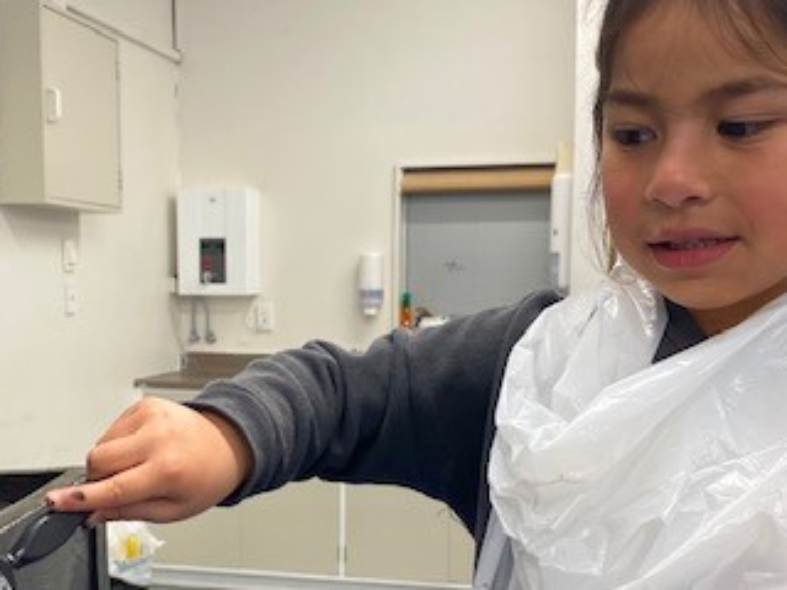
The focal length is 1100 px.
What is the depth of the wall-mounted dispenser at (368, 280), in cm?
453.5
